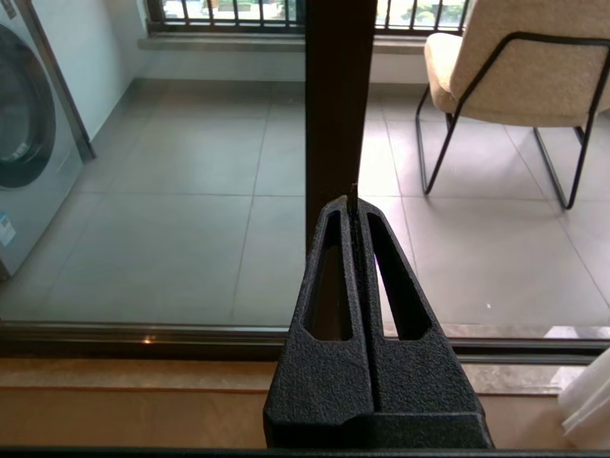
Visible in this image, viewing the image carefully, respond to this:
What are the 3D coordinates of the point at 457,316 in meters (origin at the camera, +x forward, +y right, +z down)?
(1.280, 0.478, 0.275)

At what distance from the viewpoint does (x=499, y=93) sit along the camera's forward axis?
1.358 metres

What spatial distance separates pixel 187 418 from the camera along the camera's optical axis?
1032 millimetres

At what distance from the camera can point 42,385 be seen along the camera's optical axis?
1.101m

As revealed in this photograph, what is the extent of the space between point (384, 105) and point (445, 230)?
93.2cm

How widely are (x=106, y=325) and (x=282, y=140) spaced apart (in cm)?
93.9

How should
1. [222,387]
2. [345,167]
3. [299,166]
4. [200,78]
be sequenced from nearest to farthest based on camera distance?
[345,167] < [222,387] < [299,166] < [200,78]

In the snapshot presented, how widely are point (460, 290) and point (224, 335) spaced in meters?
0.770

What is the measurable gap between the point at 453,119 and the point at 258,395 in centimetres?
111.6

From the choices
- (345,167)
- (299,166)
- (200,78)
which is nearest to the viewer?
(345,167)

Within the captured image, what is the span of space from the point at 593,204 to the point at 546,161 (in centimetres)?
29.3

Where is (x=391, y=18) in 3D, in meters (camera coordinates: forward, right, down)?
(2.102, 0.438, -1.069)

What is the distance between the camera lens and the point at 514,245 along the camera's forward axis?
148.7 centimetres

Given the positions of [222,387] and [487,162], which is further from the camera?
[487,162]

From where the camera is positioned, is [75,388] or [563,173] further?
[563,173]

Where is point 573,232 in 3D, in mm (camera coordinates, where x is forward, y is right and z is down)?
(1533, 1017, 14)

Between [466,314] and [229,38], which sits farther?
[229,38]

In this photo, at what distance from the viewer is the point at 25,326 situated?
114.2 centimetres

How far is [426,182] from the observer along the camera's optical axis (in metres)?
1.724

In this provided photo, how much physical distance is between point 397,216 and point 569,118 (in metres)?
0.670

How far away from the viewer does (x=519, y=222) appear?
1575 mm

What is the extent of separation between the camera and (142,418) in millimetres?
1038

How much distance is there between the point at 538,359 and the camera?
113.1 centimetres
